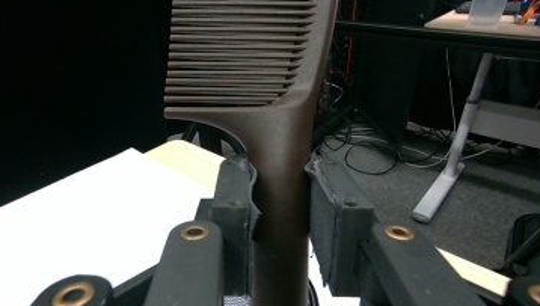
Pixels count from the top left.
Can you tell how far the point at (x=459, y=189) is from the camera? 1.53 metres
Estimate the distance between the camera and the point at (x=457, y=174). 1.57 metres
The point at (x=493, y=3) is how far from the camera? 0.94 metres
